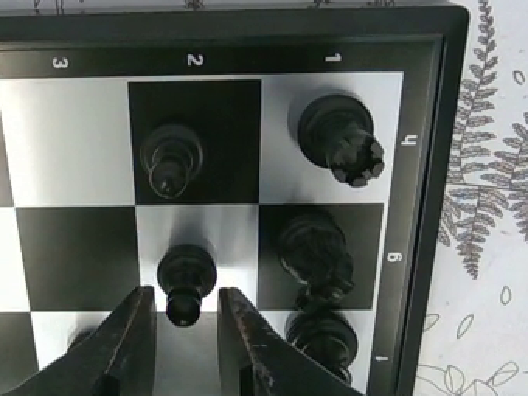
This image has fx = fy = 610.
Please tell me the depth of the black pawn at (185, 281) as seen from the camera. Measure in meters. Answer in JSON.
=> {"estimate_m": 0.154}
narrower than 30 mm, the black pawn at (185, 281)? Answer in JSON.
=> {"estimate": true}
